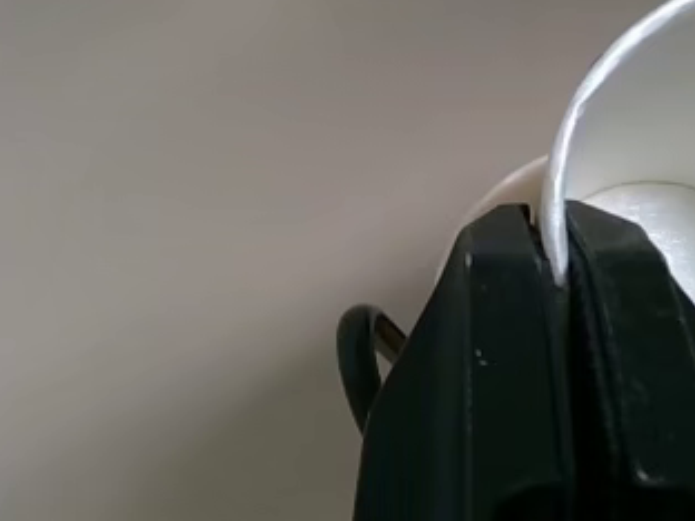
Q1. What distance separates the surface at (560, 361) from the surface at (553, 237), in mm?
A1. 16 mm

Q2. Please determine whether the surface at (673, 237) is closer to the camera than the surface at (584, 370).
a. No
b. Yes
A2. a

Q3. Need depth of the surface at (589, 328) from the camera.
a. 150 mm
b. 328 mm
c. 69 mm
d. 31 mm
A3. c

Q4. Estimate the distance that separates the surface at (589, 328) and the surface at (673, 237).
a. 81 mm
b. 29 mm
c. 17 mm
d. 48 mm
A4. a

Q5. Checking: how far is the surface at (553, 237) from my camera right now?
a. 151 mm
b. 79 mm
A5. b

Q6. Please determine how far apart the surface at (497, 328) and the surface at (584, 370) are. (Unit: mm)
A6. 7 mm

